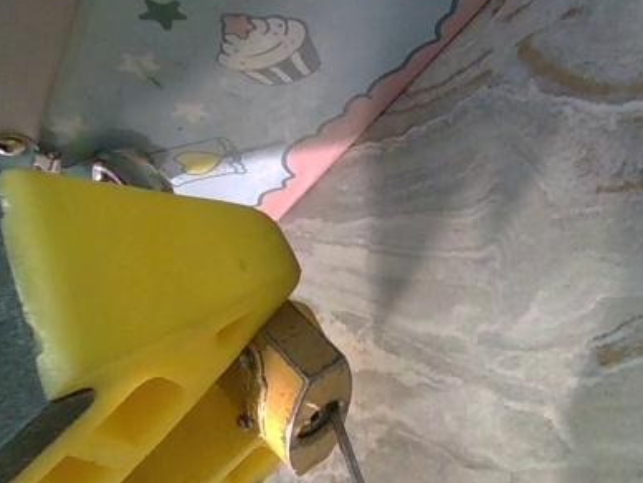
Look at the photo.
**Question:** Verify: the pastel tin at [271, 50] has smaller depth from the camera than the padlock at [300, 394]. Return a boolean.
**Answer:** False

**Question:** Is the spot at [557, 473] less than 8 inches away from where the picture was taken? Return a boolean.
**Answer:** True

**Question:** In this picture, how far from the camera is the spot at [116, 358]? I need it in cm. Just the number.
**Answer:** 6.6

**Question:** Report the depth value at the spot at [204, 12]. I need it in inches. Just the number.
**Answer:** 4.2

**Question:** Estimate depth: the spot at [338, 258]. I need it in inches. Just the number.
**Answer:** 5.7

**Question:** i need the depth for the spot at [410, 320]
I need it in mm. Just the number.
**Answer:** 118

